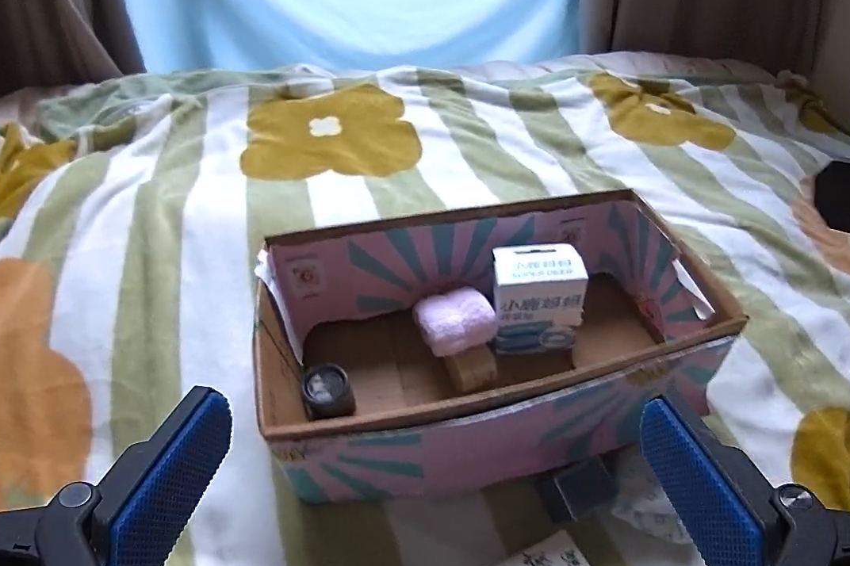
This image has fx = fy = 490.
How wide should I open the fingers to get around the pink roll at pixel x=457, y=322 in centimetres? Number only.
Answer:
5.5
